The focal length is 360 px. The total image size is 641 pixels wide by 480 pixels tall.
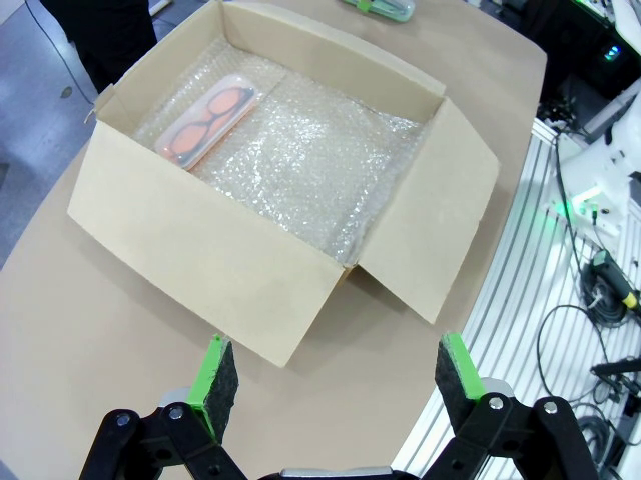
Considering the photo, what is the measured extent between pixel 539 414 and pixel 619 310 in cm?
80.5

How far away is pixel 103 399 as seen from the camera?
36.0 centimetres

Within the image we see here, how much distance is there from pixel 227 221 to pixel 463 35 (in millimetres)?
607

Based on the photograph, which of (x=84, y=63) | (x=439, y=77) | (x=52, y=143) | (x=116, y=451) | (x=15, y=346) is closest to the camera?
(x=116, y=451)

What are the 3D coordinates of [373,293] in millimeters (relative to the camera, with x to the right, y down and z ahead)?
(64, 58, 435)

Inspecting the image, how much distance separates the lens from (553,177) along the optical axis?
705mm

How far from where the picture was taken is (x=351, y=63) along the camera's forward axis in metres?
0.445

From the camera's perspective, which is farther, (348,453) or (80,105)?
(80,105)

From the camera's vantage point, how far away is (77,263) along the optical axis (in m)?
0.404

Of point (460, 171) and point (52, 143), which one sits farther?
point (52, 143)

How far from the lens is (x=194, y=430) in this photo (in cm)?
9.0

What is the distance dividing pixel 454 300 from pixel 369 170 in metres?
0.204

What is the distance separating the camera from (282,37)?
1.494 feet

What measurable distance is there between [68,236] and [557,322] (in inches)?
33.64

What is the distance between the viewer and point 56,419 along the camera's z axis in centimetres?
34.0

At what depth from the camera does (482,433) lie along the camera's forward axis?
85 mm

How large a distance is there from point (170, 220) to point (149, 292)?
0.355ft

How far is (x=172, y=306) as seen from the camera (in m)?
0.406

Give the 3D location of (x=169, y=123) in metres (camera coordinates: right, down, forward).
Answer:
(-0.211, -0.171, 0.460)

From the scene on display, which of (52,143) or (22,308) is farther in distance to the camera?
(52,143)

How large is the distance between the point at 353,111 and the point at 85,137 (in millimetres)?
1534

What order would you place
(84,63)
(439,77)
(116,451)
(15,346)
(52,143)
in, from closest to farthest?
(116,451)
(15,346)
(439,77)
(84,63)
(52,143)

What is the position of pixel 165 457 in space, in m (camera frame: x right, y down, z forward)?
(-0.049, 0.068, 0.095)
